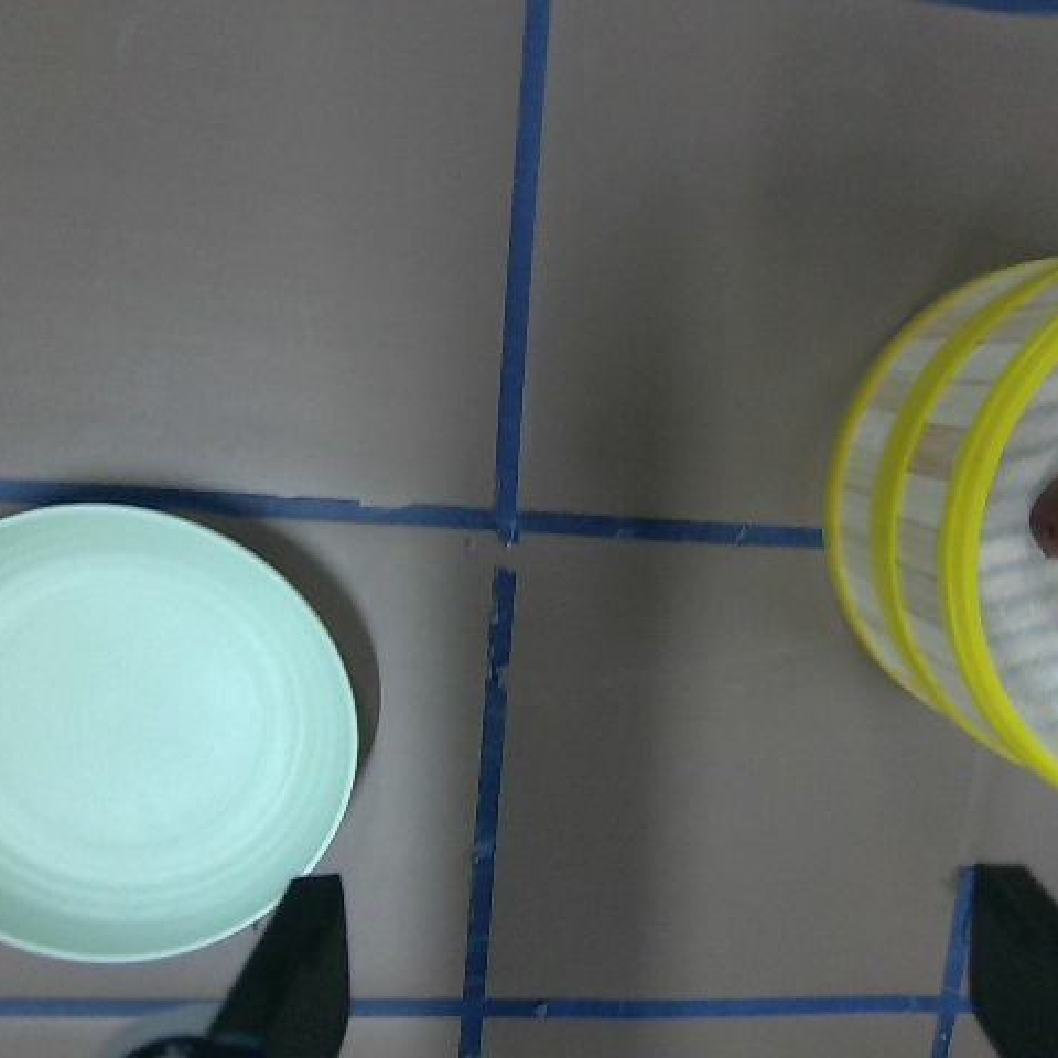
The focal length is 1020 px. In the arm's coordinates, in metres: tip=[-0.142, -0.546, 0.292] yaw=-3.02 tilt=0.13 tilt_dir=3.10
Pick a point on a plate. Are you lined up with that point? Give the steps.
Plate: pixel (109, 706)
Spot straight below the gripper: (518, 574)
Error right in the image ≈ -0.178 m
Error up in the image ≈ -0.049 m
Image right, in the arm's axes = (cos(yaw), sin(yaw)) = (cos(-3.02), sin(-3.02)) = (-0.993, -0.121)
Image up, in the arm's axes = (-sin(yaw), cos(yaw)) = (0.121, -0.993)
Move = error right × image right + error up × image up = -0.178 × (-0.993, -0.121) + (-0.049) × (0.121, -0.993) = (0.171, 0.070) m
New position = tip + move = (-0.142, -0.546) + (0.171, 0.070) = (0.029, -0.476) m
Length of the move = √(0.171² + 0.070²) = 0.185 m
Lined up (within 0.02 m)? 0.185 ≥ 0.02, so no
